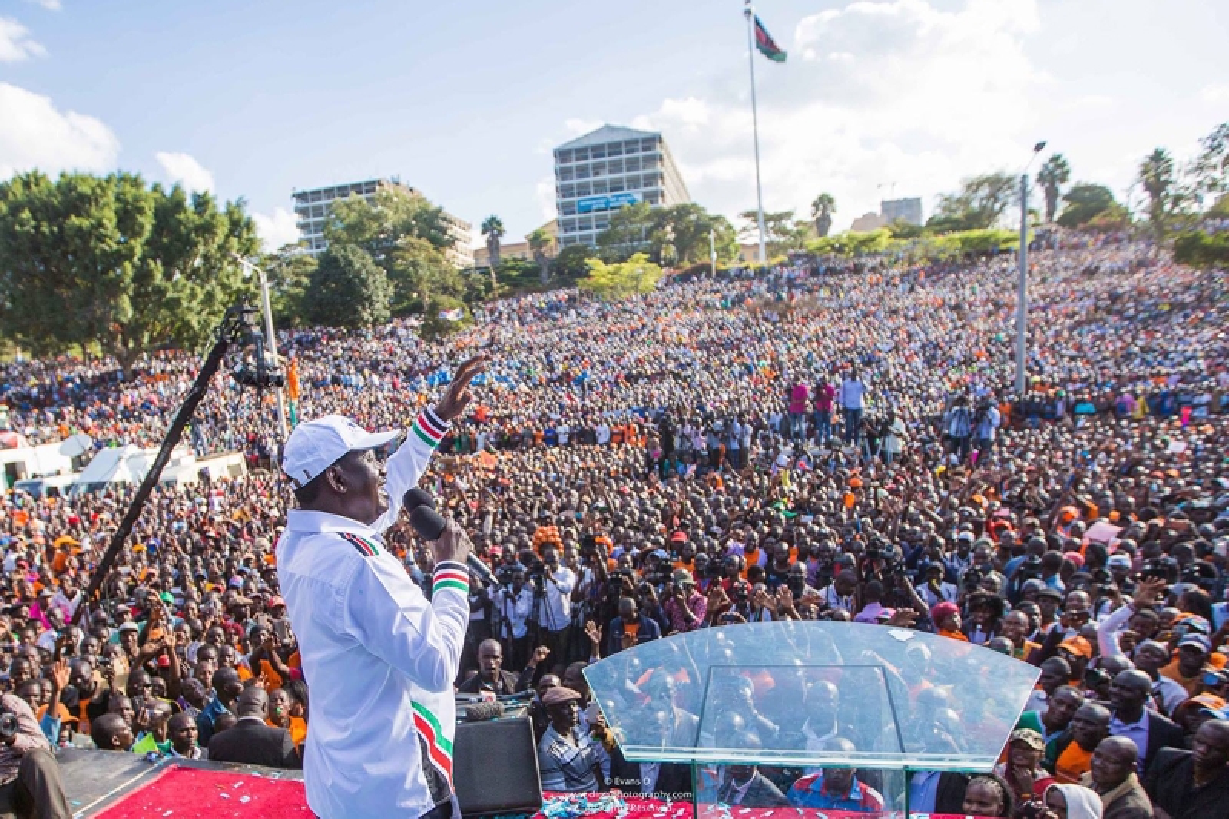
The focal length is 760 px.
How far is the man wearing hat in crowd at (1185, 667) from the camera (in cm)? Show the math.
Edge pixels: (1205, 635), (1177, 683)
Physical size across the line of sight ≈ 28.9 cm
Apparent size = √((1205 − 1177)² + (683 − 635)²) = 56 px
Depth = focal length × physical size ÷ apparent size = 760 × 28.9 ÷ 56 = 392.2 cm
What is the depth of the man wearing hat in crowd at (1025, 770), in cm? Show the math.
Edge pixels: (1021, 728), (1021, 803)
Physical size across the line of sight ≈ 31.8 cm
Apparent size = 803 − 728 = 75 px
Depth = focal length × physical size ÷ apparent size = 760 × 31.8 ÷ 75 = 322.2 cm
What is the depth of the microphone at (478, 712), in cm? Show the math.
Edge pixels: (458, 717), (503, 713)
Physical size across the line of sight ≈ 15.5 cm
Apparent size = √((503 − 458)² + (717 − 713)²) = 45 px
Depth = focal length × physical size ÷ apparent size = 760 × 15.5 ÷ 45 = 261.8 cm
